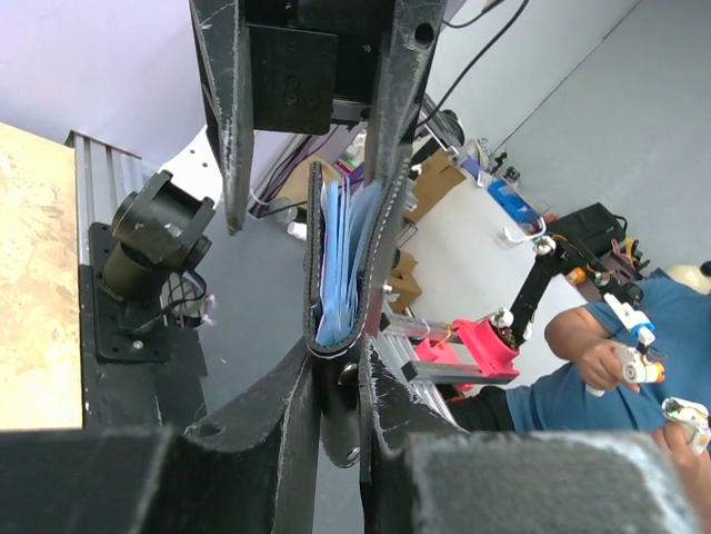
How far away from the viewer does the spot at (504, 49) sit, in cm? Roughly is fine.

It's 264 centimeters away.

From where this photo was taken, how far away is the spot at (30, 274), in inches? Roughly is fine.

Looks like 17 inches.

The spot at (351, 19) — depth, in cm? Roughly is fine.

The spot at (351, 19) sits about 18 centimeters away.

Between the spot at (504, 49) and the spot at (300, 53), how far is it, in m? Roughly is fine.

Around 2.90 meters.

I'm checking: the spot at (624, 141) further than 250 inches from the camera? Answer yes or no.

No

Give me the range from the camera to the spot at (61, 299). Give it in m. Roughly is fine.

The spot at (61, 299) sits about 0.43 meters away.

